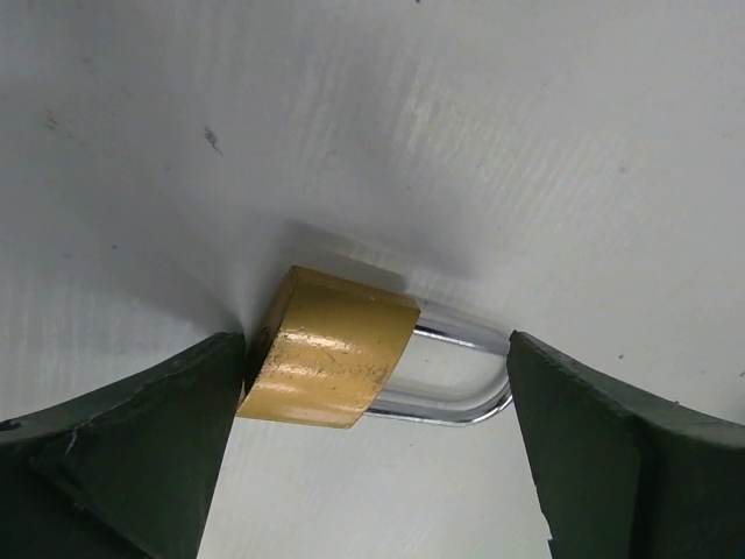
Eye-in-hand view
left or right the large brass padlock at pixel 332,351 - left
